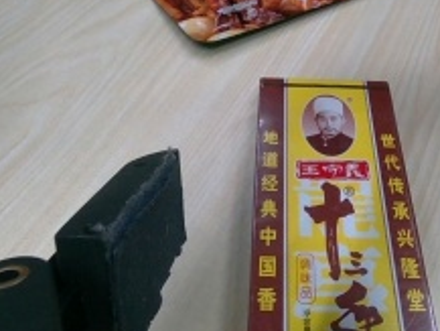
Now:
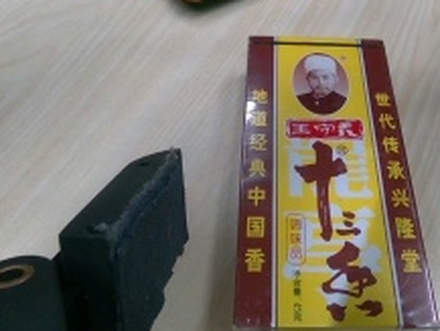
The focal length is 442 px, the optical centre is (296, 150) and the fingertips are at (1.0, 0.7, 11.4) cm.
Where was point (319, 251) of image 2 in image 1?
[328, 291]
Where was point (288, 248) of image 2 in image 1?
[299, 288]
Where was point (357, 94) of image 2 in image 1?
[364, 135]
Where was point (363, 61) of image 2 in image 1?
[369, 103]
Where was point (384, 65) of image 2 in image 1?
[389, 107]
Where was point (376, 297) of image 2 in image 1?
out of view
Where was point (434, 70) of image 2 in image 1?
[437, 108]
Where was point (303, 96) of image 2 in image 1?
[312, 137]
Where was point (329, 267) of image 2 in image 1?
[337, 306]
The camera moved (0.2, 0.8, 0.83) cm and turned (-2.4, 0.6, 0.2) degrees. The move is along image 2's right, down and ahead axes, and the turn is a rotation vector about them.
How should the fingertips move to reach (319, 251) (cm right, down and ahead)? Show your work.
In image 1: (328, 291)
Lens distortion: small
With the camera's turn undone = (328, 291) rotated by (2.4, -0.6, -0.2) degrees = (323, 271)
Disparity in y = 271 − 251 = 20 px
Pixels from centre = 271 − 150 = 121 px
Depth = (focal length × move down − pixels from centre × move ahead) ÷ disparity = (442 × 0.8 − 121 × 0.83) ÷ 20 = (353.6 − 100.43) ÷ 20 = 253.17 ÷ 20 = 12.7 cm
Right of the camera = (x − centre x) × depth ÷ focal length = (319 − 296) × 12.7 ÷ 442 = 0.7 cm
Down from the camera = (y − centre y) × depth ÷ focal length = (251 − 150) × 12.7 ÷ 442 = 2.9 cm
Offset = (right, down, depth) − fingertips = (0.7, 2.9, 12.7) − (1.0, 0.7, 11.4) = (-0.3, 2.2, 1.3) cm
Between the fingers? no
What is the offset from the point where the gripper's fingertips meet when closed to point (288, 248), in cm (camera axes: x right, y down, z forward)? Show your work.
In image 1: (299, 288)
Lens distortion: small
With the camera's turn undone = (299, 288) rotated by (2.4, -0.6, -0.2) degrees = (295, 268)
Disparity in y = 268 − 248 = 20 px
Pixels from centre = 268 − 150 = 118 px
Depth = (focal length × move down − pixels from centre × move ahead) ÷ disparity = (442 × 0.8 − 118 × 0.83) ÷ 20 = (353.6 − 97.94) ÷ 20 = 255.66 ÷ 20 = 12.8 cm
Right of the camera = (x − centre x) × depth ÷ focal length = (288 − 296) × 12.8 ÷ 442 = -0.2 cm
Down from the camera = (y − centre y) × depth ÷ focal length = (248 − 150) × 12.8 ÷ 442 = 2.8 cm
Offset = (right, down, depth) − fingertips = (-0.2, 2.8, 12.8) − (1.0, 0.7, 11.4) = (-1.2, 2.1, 1.4) cm
Between the fingers? no
